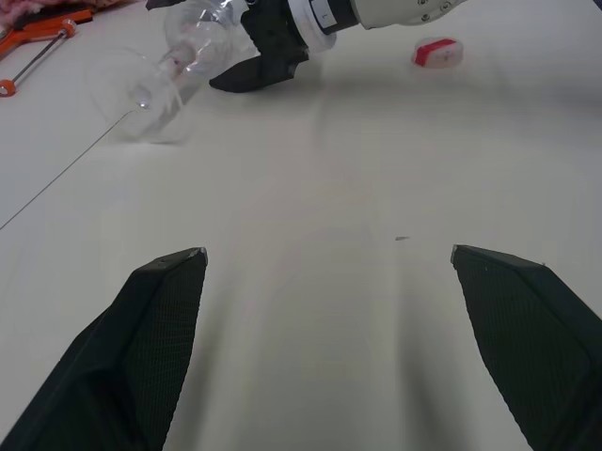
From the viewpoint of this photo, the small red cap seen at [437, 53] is 30.3 cm away.
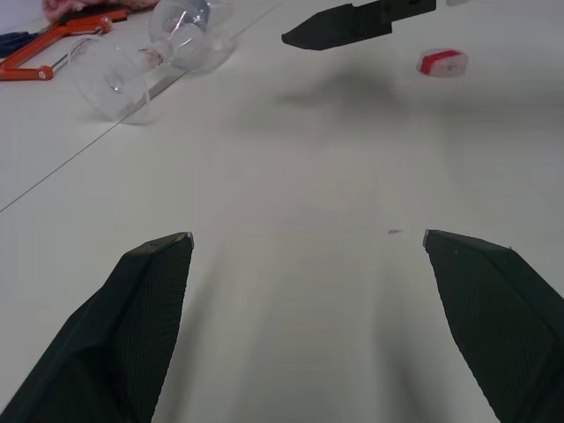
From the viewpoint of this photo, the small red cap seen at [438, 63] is 30.0 cm away.
